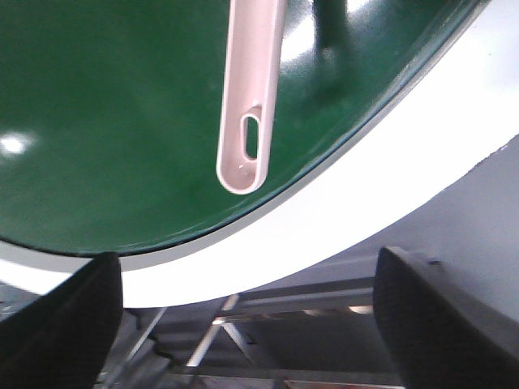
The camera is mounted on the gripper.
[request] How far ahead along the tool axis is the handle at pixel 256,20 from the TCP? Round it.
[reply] 13 centimetres.
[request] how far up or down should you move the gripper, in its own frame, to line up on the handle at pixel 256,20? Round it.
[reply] 7 centimetres up.
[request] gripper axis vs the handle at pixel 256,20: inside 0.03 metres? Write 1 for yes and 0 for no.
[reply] 0
